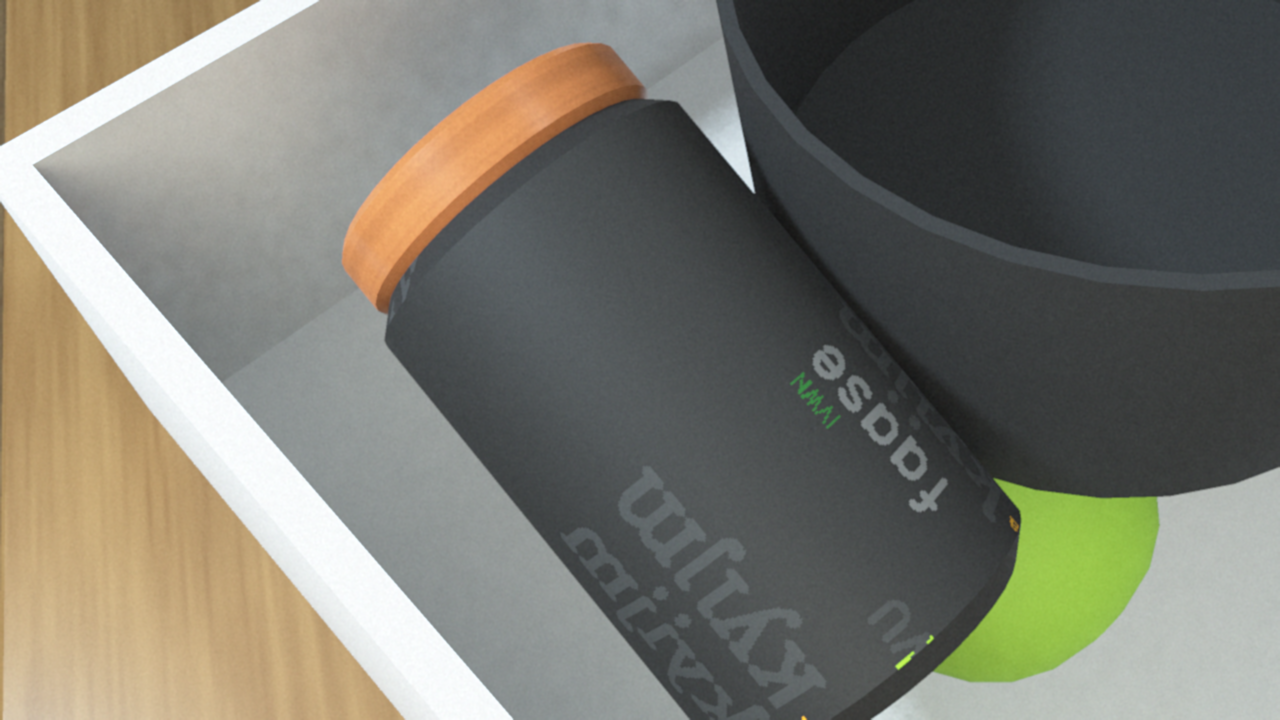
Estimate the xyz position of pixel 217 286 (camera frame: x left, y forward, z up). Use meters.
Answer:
(0.122, 0.341, 0.021)

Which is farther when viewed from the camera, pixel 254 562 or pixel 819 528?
pixel 254 562

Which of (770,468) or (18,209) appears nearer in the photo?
(770,468)

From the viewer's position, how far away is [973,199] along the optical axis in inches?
11.98

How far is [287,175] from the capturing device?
0.331 metres

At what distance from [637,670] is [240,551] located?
123mm

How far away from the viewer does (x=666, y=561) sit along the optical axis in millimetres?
214

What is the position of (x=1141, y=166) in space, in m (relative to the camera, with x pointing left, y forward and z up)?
(-0.128, 0.300, 0.049)

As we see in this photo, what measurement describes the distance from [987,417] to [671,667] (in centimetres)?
8.4

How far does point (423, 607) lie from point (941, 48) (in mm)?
215

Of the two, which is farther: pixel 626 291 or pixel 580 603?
pixel 580 603

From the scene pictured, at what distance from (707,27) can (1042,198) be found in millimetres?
181

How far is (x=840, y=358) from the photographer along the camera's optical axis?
22.0cm

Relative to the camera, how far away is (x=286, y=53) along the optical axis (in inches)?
11.83

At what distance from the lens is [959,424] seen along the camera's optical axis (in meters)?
0.256

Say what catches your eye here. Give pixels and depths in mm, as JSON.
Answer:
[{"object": "jar", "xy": [680, 398], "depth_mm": 209}]

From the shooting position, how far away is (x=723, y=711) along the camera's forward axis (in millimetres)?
221

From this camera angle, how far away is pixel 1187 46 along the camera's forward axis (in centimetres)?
31.5
